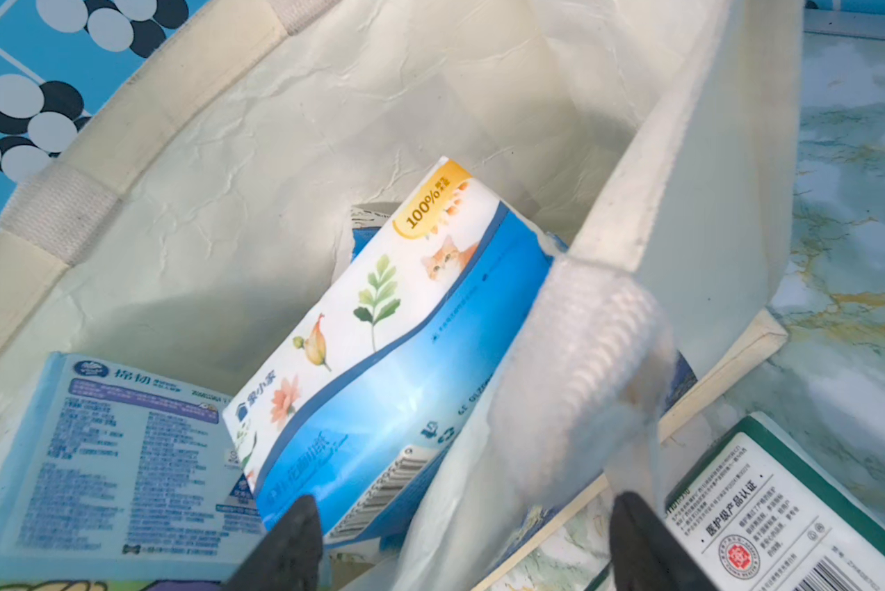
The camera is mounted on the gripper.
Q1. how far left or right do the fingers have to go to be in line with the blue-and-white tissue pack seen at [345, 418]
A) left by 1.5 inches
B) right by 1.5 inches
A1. A

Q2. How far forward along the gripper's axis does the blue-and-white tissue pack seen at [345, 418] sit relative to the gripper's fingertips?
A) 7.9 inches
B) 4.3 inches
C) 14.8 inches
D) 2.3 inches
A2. D

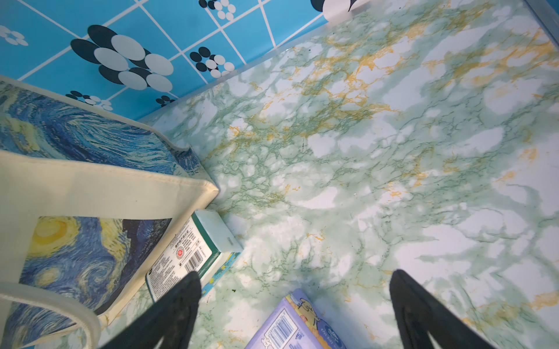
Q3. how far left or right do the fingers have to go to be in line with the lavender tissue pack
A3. Right by 0.1 inches

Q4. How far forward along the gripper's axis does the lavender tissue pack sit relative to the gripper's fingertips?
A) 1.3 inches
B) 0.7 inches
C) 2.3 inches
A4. C

